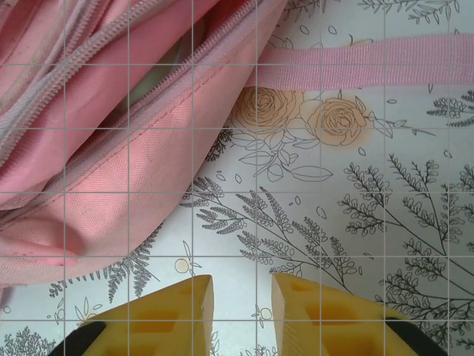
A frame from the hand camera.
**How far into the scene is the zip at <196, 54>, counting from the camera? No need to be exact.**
Estimated at 5 inches.

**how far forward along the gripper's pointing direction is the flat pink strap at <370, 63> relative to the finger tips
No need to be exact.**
Something like 4 inches.

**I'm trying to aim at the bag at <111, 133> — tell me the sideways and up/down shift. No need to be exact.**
2 inches to the left and 1 inch up in the gripper frame.

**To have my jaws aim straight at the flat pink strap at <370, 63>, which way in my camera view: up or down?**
In the picture, up.

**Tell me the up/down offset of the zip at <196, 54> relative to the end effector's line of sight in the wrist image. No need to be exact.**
About 3 inches up.

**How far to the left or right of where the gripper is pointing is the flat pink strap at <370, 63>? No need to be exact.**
Looks like 3 inches to the right.

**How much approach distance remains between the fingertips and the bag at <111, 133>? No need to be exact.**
Estimated 2 inches.

